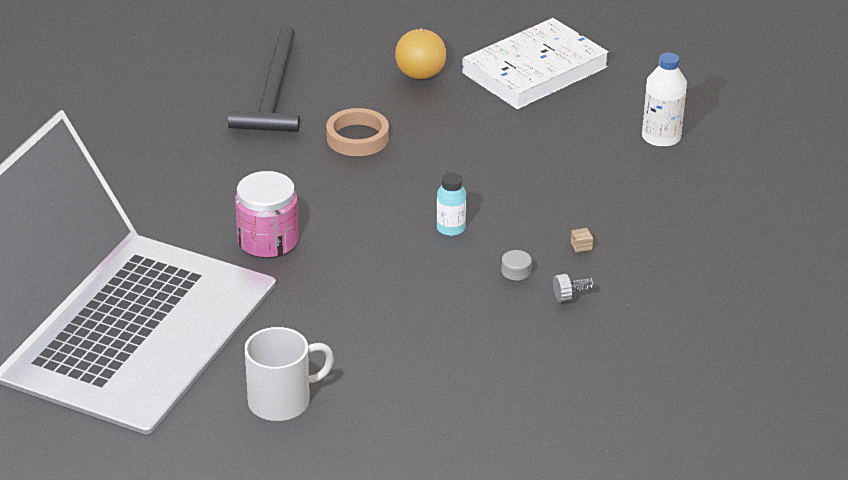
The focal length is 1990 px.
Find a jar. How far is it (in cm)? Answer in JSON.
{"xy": [266, 214], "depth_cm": 282.2}
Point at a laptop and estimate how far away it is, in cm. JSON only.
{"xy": [103, 292], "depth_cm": 278.8}
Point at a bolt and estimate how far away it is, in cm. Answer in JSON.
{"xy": [569, 287], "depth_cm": 277.8}
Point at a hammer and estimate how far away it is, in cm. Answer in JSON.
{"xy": [270, 94], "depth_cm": 316.4}
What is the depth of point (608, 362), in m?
2.70
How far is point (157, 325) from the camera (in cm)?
273.2
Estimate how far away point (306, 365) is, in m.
2.58
